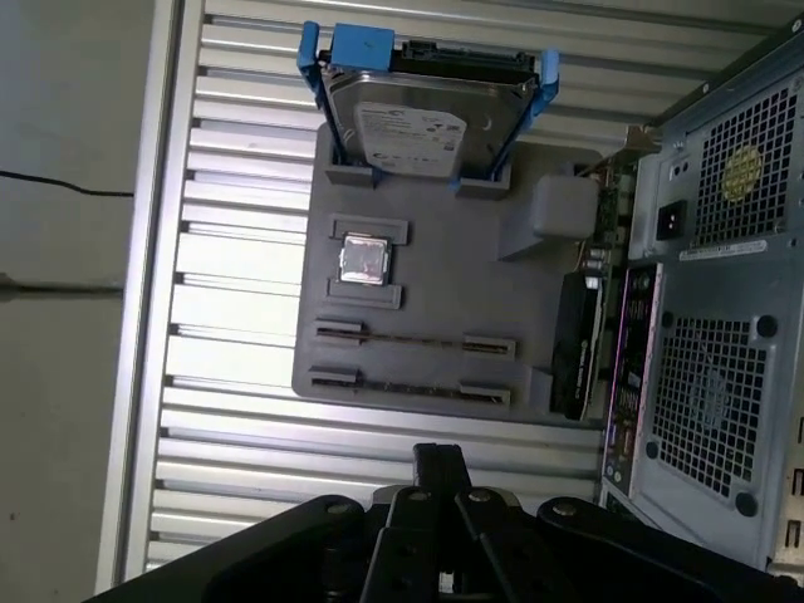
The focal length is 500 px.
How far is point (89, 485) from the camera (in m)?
1.19
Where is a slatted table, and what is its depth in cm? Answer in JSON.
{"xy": [225, 251], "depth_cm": 37.5}
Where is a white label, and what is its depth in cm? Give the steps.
Pixel: (422, 124)
Opposite edges: (359, 134), (460, 147)
Apparent span = sqrt((460 - 359)^2 + (147 - 134)^2) = 102 px
Real span: about 6.0 cm
Distance = focal length * real span / apparent span = 500 * 6.0 / 102 = 29.4 cm
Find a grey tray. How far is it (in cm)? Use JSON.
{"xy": [441, 275], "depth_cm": 36.9}
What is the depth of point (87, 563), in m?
1.20
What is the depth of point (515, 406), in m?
0.37
